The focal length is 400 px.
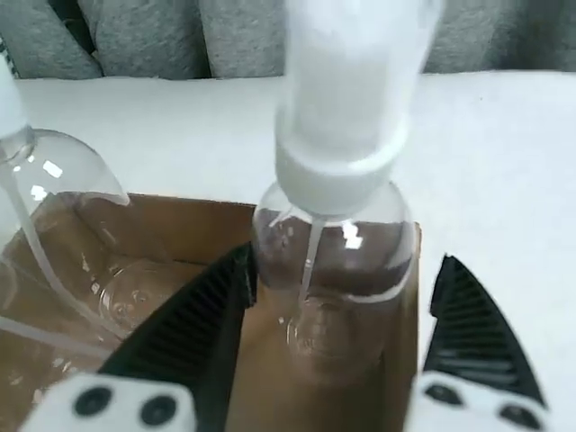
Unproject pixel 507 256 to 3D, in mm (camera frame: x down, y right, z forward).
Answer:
(20, 103, 200)

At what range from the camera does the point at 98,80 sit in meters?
0.34

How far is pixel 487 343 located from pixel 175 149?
23.6 centimetres

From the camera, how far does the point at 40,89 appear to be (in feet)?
1.13

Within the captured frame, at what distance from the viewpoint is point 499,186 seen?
0.749 feet

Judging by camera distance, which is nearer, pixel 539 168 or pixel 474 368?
pixel 474 368

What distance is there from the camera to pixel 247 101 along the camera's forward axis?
0.30m

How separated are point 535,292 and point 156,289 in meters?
0.18

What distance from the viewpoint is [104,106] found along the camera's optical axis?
12.55 inches

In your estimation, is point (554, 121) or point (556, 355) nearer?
point (556, 355)

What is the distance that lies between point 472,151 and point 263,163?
0.13 meters

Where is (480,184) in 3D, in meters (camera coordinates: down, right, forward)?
(-0.018, 0.104, 0.231)

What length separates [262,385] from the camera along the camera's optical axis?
17.2cm

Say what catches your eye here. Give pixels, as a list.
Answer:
- bottle [361, 238]

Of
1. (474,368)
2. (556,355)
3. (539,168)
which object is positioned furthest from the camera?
(539,168)

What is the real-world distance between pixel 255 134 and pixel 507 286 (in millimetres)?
179

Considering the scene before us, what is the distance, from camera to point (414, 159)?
24.8 cm

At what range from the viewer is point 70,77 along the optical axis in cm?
35.1
